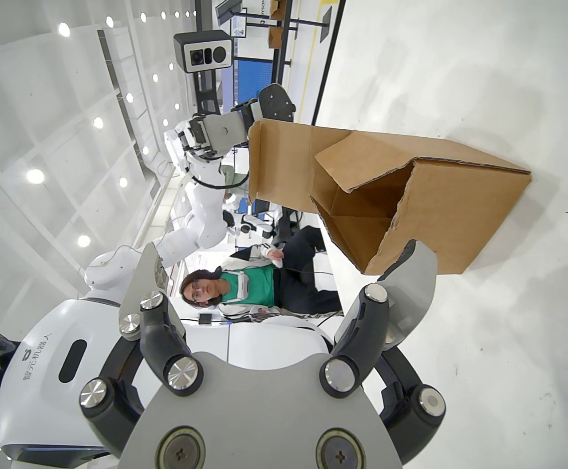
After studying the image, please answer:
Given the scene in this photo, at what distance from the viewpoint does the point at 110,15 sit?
3259 mm

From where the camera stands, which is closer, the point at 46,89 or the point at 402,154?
the point at 402,154

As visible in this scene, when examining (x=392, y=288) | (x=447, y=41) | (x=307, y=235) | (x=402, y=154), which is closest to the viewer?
(x=392, y=288)

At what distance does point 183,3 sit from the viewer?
175.40 inches

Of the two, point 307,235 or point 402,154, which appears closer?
point 402,154

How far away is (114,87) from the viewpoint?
369.1 centimetres

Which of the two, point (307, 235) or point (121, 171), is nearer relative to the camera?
point (307, 235)

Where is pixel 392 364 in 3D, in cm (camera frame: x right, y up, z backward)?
(4.6, -4.8, -7.4)

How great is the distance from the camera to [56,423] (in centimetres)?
28.9

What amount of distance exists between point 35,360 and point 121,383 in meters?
0.442

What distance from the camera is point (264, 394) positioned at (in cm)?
5.5

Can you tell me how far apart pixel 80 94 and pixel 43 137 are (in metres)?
0.919

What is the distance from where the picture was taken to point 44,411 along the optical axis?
0.289 m

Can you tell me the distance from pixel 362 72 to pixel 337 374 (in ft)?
1.260

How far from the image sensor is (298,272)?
1.324 m

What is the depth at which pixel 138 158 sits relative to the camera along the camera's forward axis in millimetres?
4422

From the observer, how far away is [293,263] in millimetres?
1298

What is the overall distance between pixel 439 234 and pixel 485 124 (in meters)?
0.091

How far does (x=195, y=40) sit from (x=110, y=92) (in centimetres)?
480.9

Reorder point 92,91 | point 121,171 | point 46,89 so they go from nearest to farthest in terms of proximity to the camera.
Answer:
1. point 46,89
2. point 92,91
3. point 121,171

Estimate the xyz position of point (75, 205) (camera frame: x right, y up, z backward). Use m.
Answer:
(-2.976, 0.409, -3.263)

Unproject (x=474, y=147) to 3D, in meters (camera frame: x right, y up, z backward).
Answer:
(0.152, 0.062, -0.141)

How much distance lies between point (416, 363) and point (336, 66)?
48.3 centimetres
